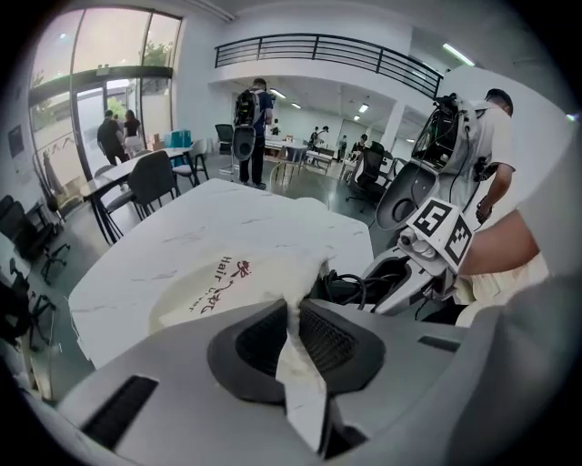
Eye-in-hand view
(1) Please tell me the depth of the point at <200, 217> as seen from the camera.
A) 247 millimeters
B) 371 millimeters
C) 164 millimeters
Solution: B)
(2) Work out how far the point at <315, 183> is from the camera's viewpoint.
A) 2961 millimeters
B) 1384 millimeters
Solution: A)
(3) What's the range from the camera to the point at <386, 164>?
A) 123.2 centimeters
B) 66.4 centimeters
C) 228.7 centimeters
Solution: C)
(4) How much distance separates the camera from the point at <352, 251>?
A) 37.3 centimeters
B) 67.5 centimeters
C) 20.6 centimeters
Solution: A)
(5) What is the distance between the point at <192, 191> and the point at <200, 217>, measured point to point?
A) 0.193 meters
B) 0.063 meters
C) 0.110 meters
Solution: A)
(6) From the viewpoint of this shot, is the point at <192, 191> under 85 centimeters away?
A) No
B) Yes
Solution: B)
